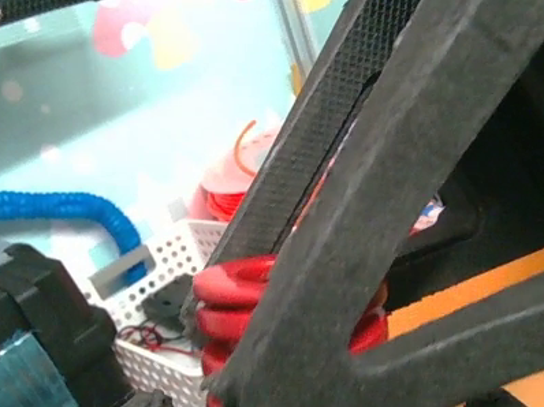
please estimate depth for the spot at pixel <111, 272>
No need to be exact. Answer in a sentence. Answer: That's 66 cm.
Find the distance between the spot at pixel <263, 44> and the camera. No need to be exact. Tell me briefly. Answer: About 86 cm from the camera.
how far is the spot at pixel <100, 148> from the spot at pixel <498, 343> in real life
No need to be exact. Tell me briefly. Answer: Roughly 67 cm in a straight line.
